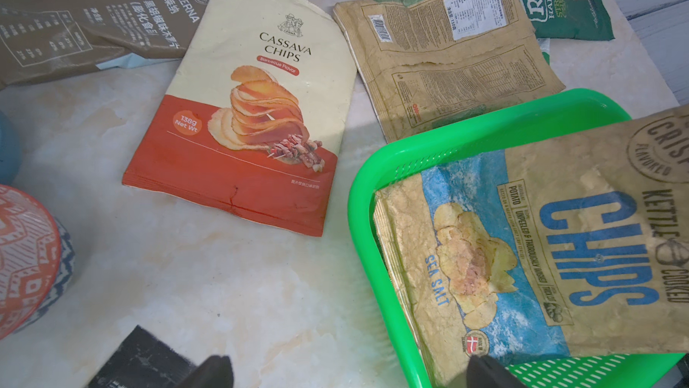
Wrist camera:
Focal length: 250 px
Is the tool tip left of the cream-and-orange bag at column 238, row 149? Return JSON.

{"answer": false}

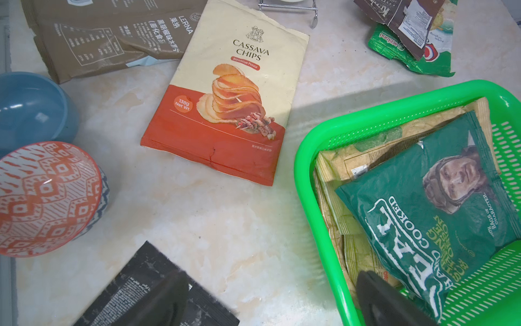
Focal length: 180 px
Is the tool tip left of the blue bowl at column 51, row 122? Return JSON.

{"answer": false}

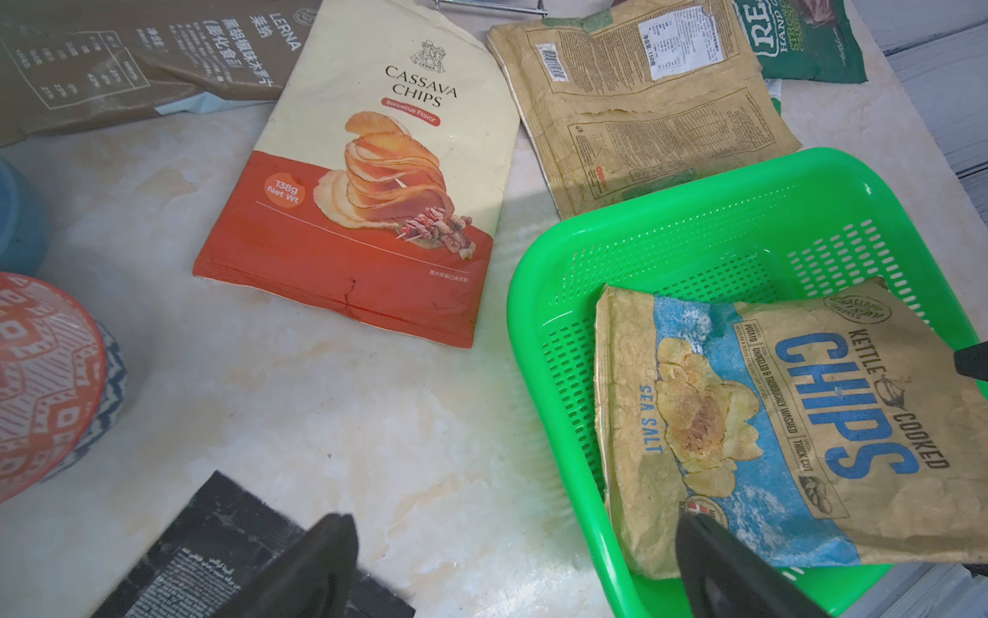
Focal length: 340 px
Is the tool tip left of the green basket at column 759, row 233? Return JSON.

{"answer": true}

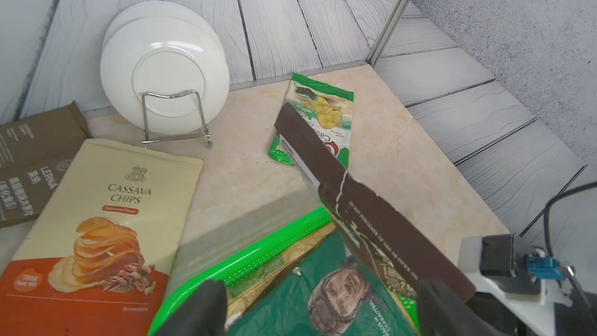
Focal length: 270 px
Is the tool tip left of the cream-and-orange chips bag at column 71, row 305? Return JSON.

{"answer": false}

